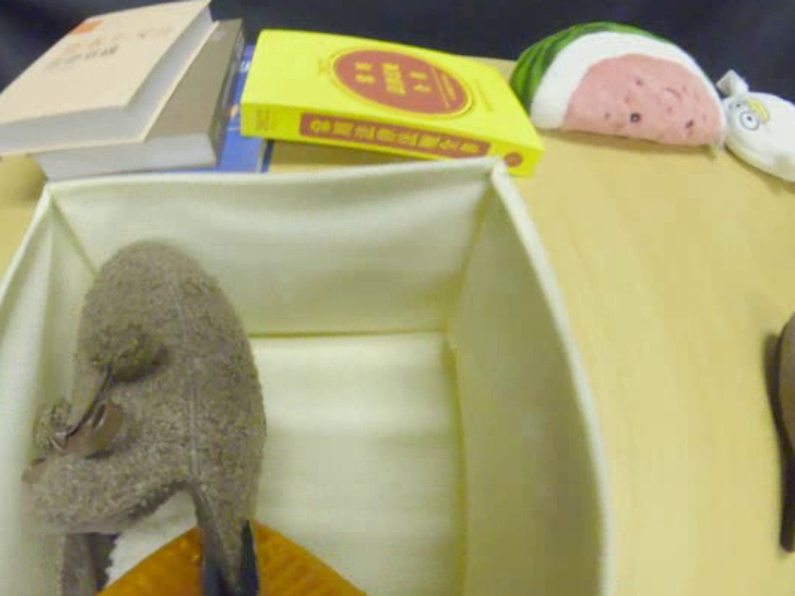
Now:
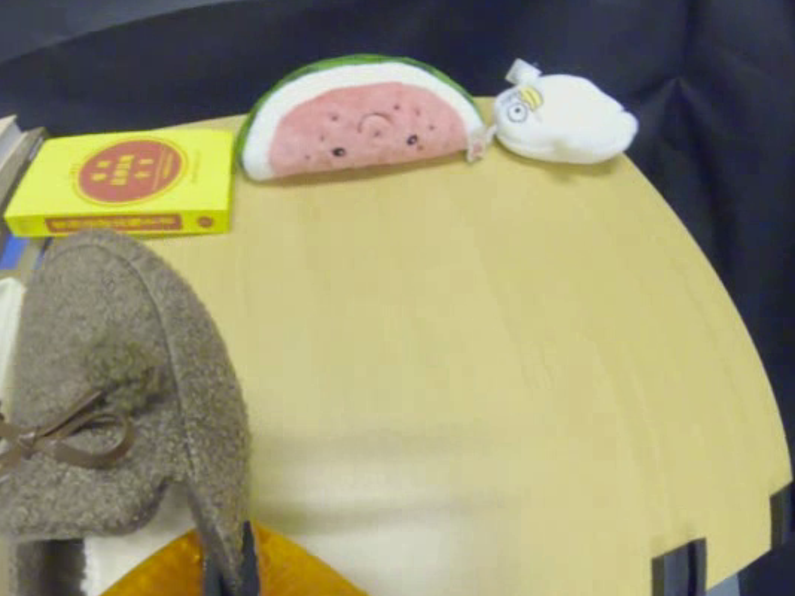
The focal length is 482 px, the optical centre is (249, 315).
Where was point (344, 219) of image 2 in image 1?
[635, 190]
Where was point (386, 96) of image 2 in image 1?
[676, 75]
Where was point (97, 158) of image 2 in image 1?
[351, 59]
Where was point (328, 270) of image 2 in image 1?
[646, 242]
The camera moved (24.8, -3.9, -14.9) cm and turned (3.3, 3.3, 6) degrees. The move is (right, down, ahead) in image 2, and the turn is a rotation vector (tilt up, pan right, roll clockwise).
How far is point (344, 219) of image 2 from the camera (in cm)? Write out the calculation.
In image 1: (635, 190)
Lens distortion: too large to triangulate
Depth by eye: about 53.2 cm
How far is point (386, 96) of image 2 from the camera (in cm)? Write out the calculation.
In image 1: (676, 75)
Lens distortion: too large to triangulate
Depth by eye: about 47.9 cm
